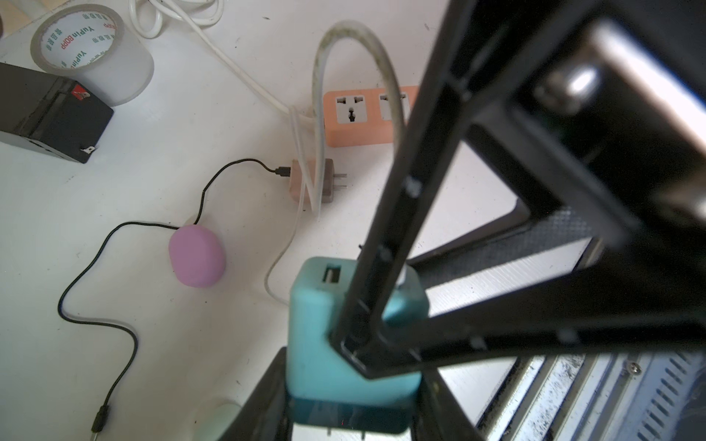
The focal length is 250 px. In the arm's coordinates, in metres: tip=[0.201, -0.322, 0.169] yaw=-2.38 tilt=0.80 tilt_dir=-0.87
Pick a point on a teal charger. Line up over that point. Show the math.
Teal charger: at (324, 344)
Spot straight below the gripper: (352, 358)
Offset right in the image ≈ -0.009 m
Offset up in the image ≈ 0.008 m
Image right, in the arm's axes = (cos(yaw), sin(yaw)) = (cos(-2.38), sin(-2.38)) = (-0.724, -0.690)
Image up, in the arm's axes = (-sin(yaw), cos(yaw)) = (0.690, -0.724)
Move = offset right × image right + offset up × image up = -0.009 × (-0.724, -0.690) + 0.008 × (0.690, -0.724) = (0.012, 0.000) m
Goal = tip + move = (0.201, -0.322) + (0.012, 0.000) = (0.213, -0.322) m
Distance to move = √(0.012² + 0.000²) = 0.012 m
Lined up before the move (within 0.02 m)? 0.012 < 0.02, so yes
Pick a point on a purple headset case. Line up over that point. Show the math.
Purple headset case: at (197, 255)
Spot straight below the gripper: (352, 358)
Offset right in the image ≈ -0.138 m
Offset up in the image ≈ 0.062 m
Image right, in the arm's axes = (cos(yaw), sin(yaw)) = (cos(-2.38), sin(-2.38)) = (-0.724, -0.690)
Image up, in the arm's axes = (-sin(yaw), cos(yaw)) = (0.690, -0.724)
Move = offset right × image right + offset up × image up = -0.138 × (-0.724, -0.690) + 0.062 × (0.690, -0.724) = (0.143, 0.050) m
Goal = tip + move = (0.201, -0.322) + (0.143, 0.050) = (0.344, -0.272) m
Distance to move = √(0.143² + 0.050²) = 0.151 m
Lined up before the move (within 0.02 m)? 0.151 ≥ 0.02, so no
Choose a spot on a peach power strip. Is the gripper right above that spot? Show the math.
Peach power strip: at (363, 118)
Spot straight below the gripper: (352, 358)
Offset right in the image ≈ 0.020 m
Offset up in the image ≈ 0.202 m
Image right, in the arm's axes = (cos(yaw), sin(yaw)) = (cos(-2.38), sin(-2.38)) = (-0.724, -0.690)
Image up, in the arm's axes = (-sin(yaw), cos(yaw)) = (0.690, -0.724)
Move = offset right × image right + offset up × image up = 0.020 × (-0.724, -0.690) + 0.202 × (0.690, -0.724) = (0.125, -0.160) m
Goal = tip + move = (0.201, -0.322) + (0.125, -0.160) = (0.326, -0.482) m
Distance to move = √(0.125² + (-0.160)²) = 0.203 m
Lined up (within 0.02 m)? 0.203 ≥ 0.02, so no
